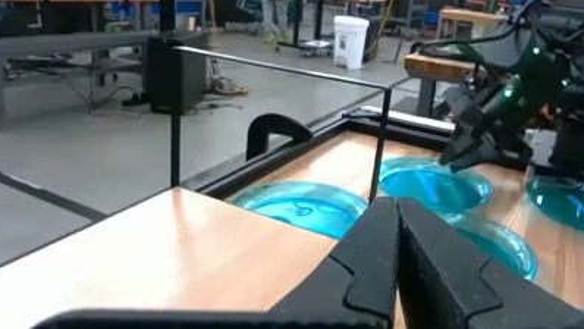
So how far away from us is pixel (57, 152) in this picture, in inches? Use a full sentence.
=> Measured from the camera, pixel (57, 152) is 121.6 inches away.
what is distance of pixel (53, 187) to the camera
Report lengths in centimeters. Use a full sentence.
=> The z-distance from the camera to pixel (53, 187) is 263.3 centimeters.
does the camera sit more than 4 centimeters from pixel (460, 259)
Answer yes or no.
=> yes
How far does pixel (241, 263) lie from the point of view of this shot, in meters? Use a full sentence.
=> Pixel (241, 263) lies at roughly 0.372 meters from the camera.
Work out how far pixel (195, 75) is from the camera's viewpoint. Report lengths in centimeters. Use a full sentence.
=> From the lens, pixel (195, 75) is about 408.0 centimeters away.
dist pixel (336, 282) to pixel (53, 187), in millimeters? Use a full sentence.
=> A string stretched from pixel (336, 282) to pixel (53, 187) would measure 2842 millimeters.
